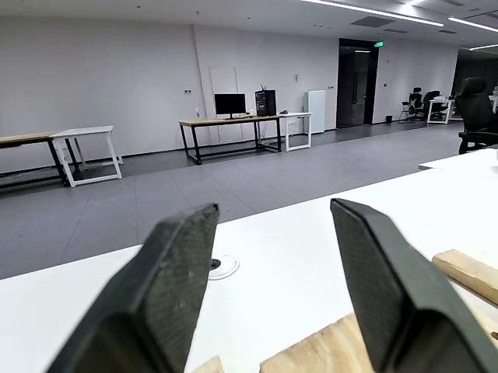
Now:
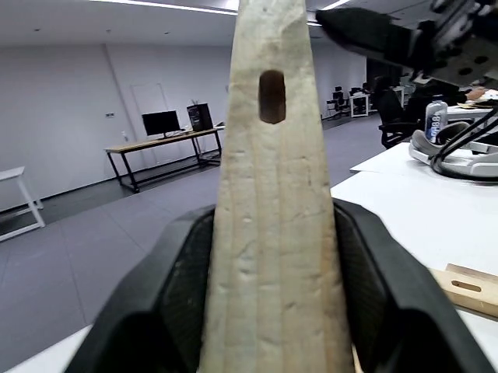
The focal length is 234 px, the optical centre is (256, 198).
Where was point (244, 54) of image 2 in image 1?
moved
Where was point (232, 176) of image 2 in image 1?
moved
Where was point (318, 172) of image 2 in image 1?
moved
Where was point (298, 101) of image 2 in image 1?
moved
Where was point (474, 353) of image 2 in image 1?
on the gripper
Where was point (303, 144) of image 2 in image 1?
moved
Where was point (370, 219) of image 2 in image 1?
on the gripper
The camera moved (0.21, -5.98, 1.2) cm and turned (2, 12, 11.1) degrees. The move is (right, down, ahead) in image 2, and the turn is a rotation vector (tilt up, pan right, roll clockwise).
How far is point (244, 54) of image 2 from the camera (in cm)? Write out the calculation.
Match in image 1: it moved, so can't triangulate
Depth ≈ 9.0 cm
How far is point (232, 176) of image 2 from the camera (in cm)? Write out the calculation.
Match in image 1: it moved, so can't triangulate
Depth ≈ 7.9 cm
